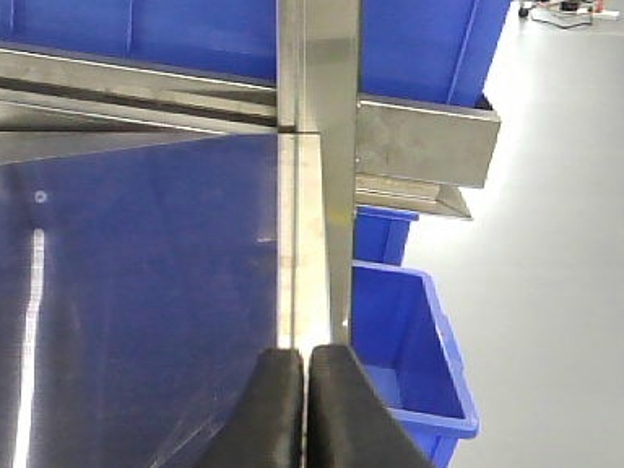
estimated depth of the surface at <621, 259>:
2066 mm
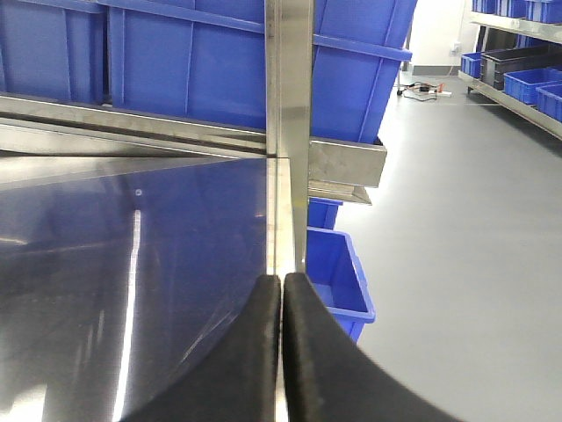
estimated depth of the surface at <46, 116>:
668 mm
